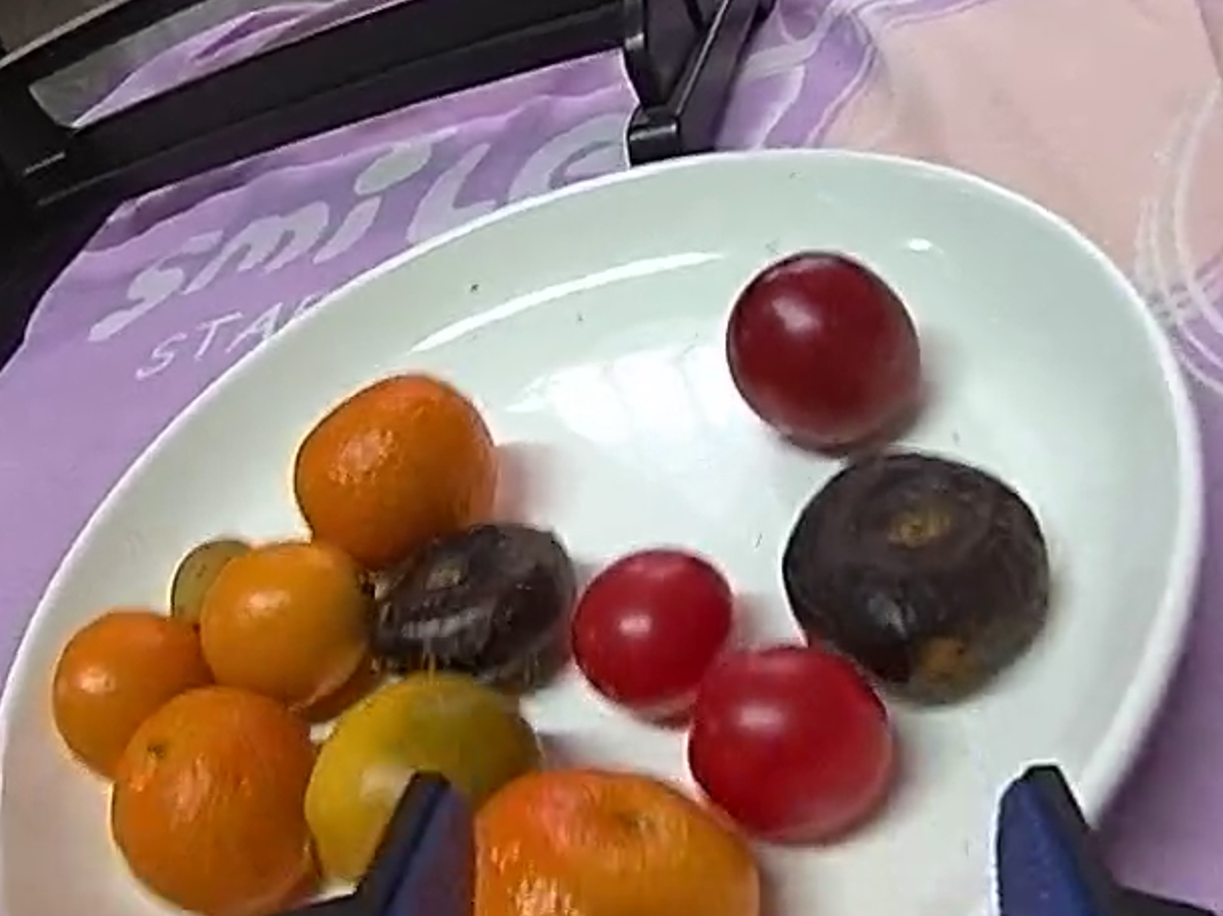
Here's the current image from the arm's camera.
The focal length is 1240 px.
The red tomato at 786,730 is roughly 3.1 centimeters across.
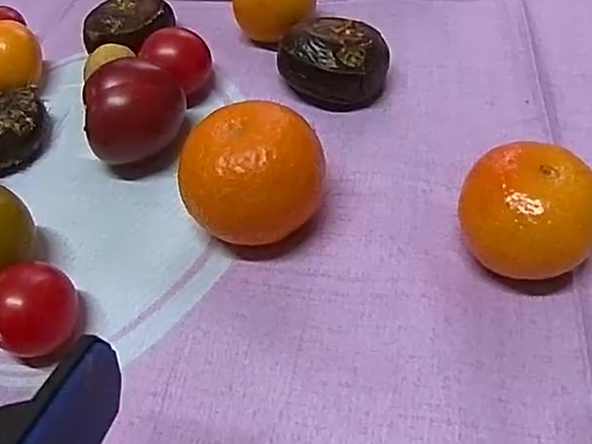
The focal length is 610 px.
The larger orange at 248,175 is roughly 4.4 centimeters across.
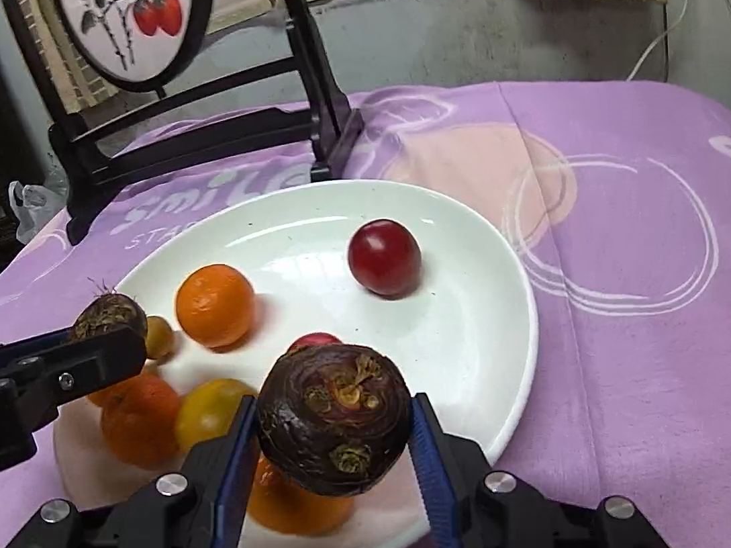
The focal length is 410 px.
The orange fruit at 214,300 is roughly 4.5 centimeters across.
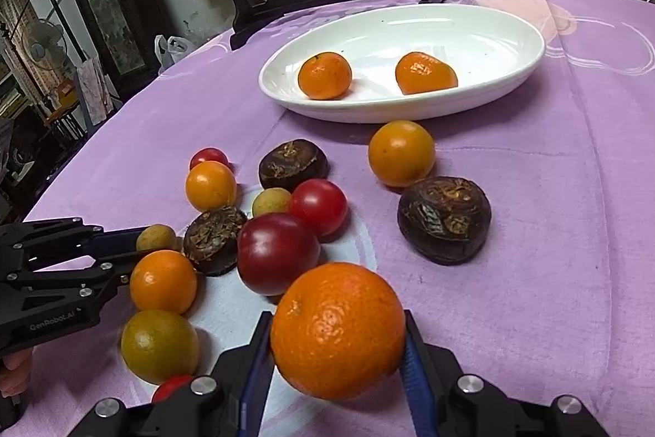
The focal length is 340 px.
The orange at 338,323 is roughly 4.2 centimeters across.
